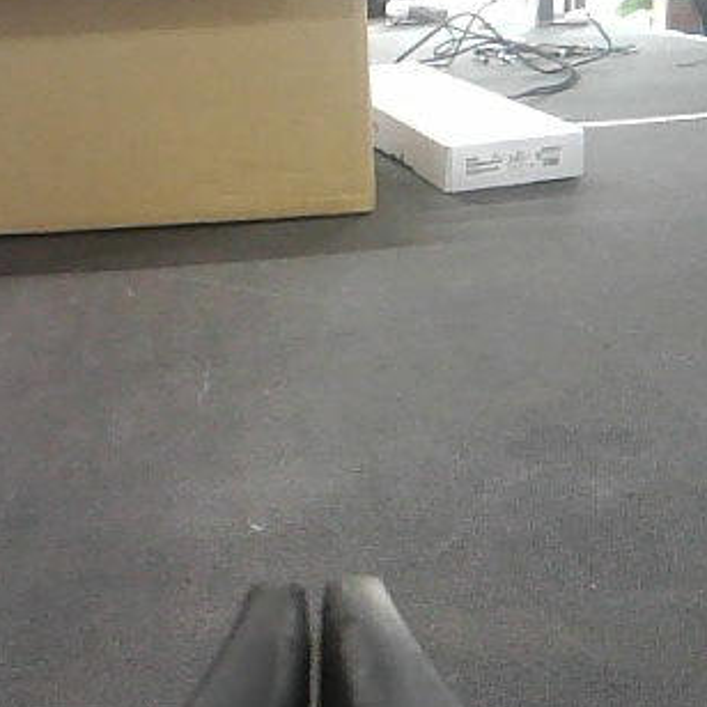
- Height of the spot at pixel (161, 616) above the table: 0 cm
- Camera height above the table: 25 cm
